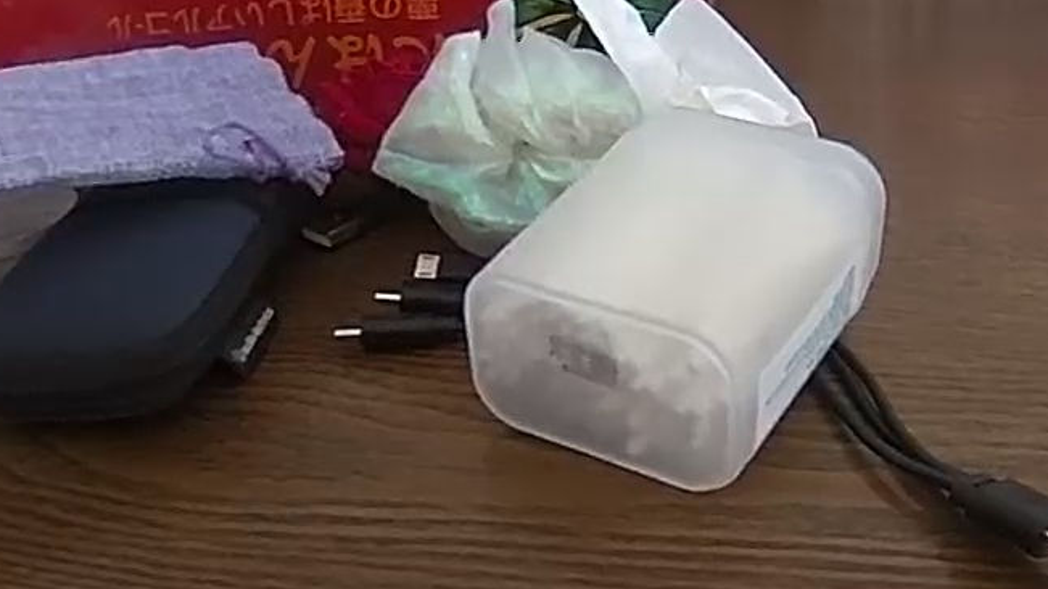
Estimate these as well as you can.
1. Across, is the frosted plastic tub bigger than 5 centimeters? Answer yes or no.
yes
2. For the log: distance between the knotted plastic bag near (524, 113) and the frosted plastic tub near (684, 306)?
around 8.1 centimeters
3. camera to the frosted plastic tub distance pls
around 22.4 centimeters
